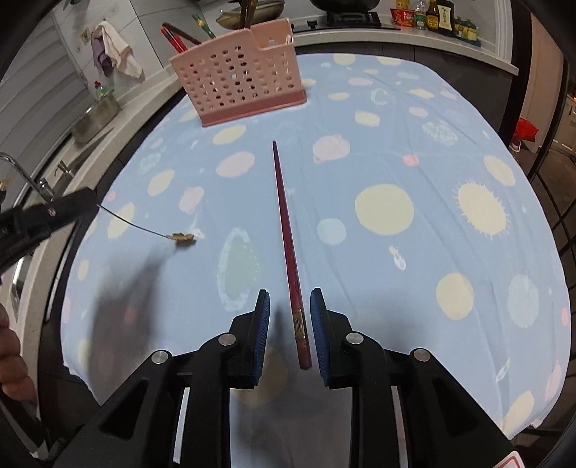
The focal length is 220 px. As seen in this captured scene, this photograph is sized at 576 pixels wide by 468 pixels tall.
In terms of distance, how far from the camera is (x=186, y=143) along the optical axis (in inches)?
12.37

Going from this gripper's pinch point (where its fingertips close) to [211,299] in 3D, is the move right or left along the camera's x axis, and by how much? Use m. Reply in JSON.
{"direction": "left", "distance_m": 0.063}

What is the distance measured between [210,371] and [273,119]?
12.35 inches

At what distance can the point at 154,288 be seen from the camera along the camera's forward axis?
0.184 m

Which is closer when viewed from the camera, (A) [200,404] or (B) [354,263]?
(A) [200,404]

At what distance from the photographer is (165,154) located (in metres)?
0.314

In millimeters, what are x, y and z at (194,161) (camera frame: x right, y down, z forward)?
(-131, -111, 275)

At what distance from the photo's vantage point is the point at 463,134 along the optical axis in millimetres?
204

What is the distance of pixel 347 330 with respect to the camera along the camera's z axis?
8.6 centimetres

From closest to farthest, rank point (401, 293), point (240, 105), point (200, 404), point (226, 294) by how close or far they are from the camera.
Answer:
point (200, 404) → point (401, 293) → point (226, 294) → point (240, 105)

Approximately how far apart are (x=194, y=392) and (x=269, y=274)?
0.118m

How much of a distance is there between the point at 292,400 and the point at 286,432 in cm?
2.4

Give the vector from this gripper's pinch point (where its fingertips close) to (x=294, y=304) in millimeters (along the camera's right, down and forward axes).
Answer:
(2, 7, 21)

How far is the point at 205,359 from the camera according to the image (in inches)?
2.58

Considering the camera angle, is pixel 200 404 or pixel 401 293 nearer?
pixel 200 404

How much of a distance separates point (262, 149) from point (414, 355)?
252 mm

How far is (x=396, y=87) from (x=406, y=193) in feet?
0.876

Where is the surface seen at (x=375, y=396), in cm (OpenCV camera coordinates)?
(2.5, 4.5, 5.0)

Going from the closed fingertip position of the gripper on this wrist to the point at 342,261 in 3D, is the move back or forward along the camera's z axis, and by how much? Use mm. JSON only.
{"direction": "forward", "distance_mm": 30}

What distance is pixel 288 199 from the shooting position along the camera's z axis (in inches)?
7.86

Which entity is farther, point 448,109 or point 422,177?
point 448,109

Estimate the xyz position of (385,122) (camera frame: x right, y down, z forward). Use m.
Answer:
(0.121, -0.152, 0.235)

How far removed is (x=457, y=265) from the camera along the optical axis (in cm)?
13.5

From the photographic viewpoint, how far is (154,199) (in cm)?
25.5

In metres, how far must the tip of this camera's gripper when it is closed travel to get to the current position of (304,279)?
0.032

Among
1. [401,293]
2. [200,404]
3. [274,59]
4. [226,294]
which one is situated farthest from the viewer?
[274,59]

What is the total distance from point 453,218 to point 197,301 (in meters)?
0.228
